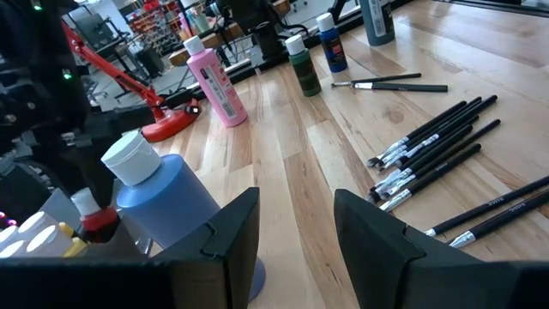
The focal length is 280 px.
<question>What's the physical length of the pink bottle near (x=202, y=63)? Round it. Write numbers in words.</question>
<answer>Sixteen centimetres</answer>
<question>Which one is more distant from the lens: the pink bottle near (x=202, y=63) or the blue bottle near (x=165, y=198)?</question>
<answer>The pink bottle</answer>
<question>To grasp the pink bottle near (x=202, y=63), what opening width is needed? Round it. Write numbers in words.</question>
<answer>Five centimetres</answer>
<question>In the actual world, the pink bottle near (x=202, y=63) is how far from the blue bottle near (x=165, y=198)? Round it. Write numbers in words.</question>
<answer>Thirty-four centimetres</answer>
